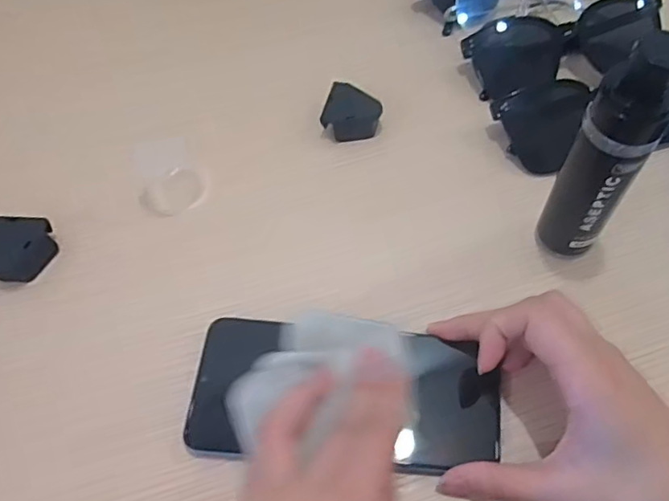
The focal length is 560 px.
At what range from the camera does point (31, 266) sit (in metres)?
0.355

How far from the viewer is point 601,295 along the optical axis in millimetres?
327

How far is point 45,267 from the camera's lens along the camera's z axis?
1.185 ft

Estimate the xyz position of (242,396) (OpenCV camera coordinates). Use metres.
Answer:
(-0.045, 0.074, 0.285)

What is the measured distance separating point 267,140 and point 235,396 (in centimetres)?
20.8

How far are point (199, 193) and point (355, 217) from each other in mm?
113

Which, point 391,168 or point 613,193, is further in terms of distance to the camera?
point 391,168

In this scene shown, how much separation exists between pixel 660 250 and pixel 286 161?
10.32 inches

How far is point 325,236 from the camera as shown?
42.8 cm

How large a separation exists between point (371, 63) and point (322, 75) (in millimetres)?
39

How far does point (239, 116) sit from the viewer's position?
432mm

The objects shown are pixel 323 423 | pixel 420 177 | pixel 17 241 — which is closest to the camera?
pixel 323 423

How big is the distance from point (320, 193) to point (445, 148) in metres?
0.098

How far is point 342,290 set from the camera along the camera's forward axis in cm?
42.3

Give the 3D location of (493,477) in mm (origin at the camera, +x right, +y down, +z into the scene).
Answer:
(77, 110, 255)

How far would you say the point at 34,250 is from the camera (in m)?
0.352

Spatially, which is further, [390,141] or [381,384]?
[390,141]

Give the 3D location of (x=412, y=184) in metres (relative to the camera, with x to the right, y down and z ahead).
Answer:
(0.058, -0.048, 0.415)

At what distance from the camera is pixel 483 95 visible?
40.5cm

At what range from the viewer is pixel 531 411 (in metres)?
0.286

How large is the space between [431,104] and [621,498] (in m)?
0.290

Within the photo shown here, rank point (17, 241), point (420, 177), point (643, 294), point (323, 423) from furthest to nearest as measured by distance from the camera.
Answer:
1. point (420, 177)
2. point (17, 241)
3. point (643, 294)
4. point (323, 423)
